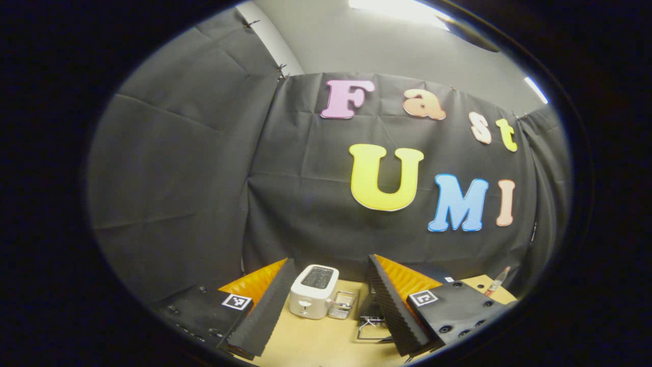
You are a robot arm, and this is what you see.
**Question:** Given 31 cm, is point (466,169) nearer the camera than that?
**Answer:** no

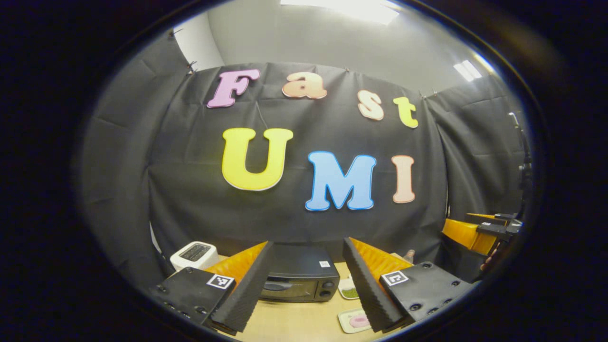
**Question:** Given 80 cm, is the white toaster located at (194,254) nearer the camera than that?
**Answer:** yes

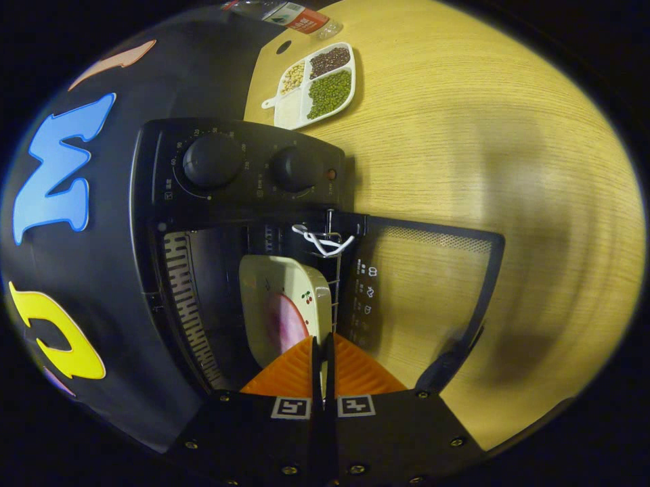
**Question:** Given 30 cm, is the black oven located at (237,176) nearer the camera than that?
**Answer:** yes

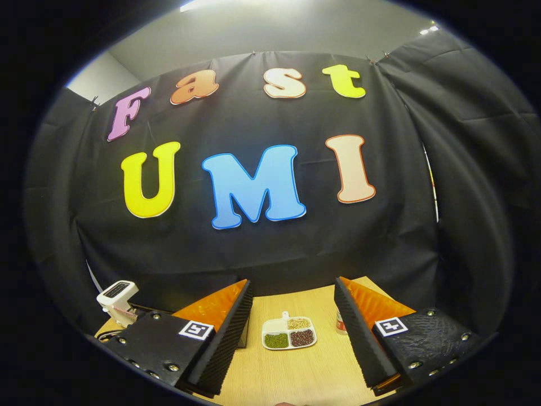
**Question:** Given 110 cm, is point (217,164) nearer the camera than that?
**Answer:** yes

